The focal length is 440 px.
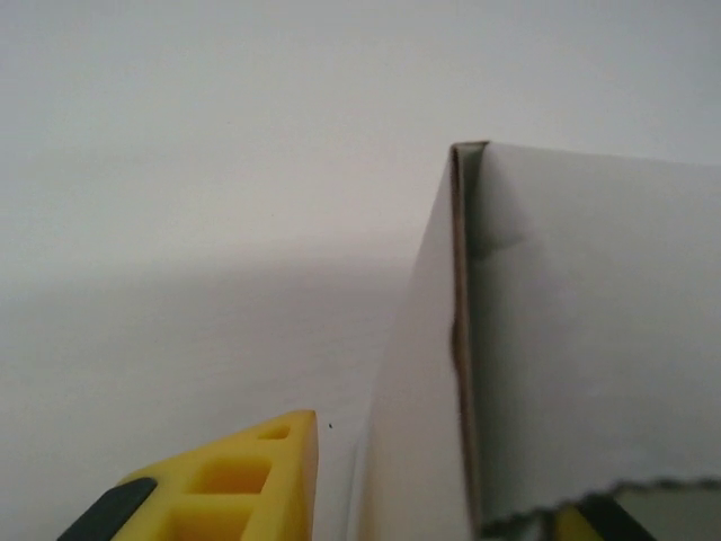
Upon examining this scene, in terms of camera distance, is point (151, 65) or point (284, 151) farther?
point (151, 65)

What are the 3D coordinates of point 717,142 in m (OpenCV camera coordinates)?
(0.220, -0.078, 0.268)

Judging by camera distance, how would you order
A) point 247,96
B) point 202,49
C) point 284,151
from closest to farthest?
1. point 284,151
2. point 247,96
3. point 202,49

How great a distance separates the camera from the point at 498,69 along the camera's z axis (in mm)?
302

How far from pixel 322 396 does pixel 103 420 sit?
6.3 centimetres

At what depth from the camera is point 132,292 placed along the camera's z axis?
0.155 metres

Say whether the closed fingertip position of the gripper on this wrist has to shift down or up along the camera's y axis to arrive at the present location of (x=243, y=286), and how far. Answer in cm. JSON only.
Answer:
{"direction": "up", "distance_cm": 2.9}

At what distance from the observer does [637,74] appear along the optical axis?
12.63 inches

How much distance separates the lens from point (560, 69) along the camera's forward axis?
313 millimetres

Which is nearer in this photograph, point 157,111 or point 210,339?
point 210,339

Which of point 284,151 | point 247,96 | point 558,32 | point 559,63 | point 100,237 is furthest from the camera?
point 558,32

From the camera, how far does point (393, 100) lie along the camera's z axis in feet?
0.850

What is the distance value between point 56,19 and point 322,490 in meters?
0.329

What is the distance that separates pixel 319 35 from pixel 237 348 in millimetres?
249

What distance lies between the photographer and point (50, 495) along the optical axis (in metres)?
0.112

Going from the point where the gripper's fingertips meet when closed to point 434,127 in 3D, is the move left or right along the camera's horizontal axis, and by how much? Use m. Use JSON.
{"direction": "right", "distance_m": 0.041}

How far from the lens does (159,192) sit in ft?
0.619

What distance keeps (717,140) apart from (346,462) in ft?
0.983

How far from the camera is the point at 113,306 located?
0.150 meters

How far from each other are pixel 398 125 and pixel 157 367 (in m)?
0.174

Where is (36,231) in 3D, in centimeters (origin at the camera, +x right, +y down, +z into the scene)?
(-12.3, -1.5, 16.8)

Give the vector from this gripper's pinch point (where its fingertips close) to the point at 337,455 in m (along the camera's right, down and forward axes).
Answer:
(-0.007, 0.018, 0.033)

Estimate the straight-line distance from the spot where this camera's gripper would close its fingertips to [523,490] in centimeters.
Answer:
3.8

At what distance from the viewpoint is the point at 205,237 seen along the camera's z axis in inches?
6.89

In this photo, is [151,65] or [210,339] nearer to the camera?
[210,339]

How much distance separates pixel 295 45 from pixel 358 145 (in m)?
0.117

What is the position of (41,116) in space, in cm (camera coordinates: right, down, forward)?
(-15.5, -7.5, 21.5)
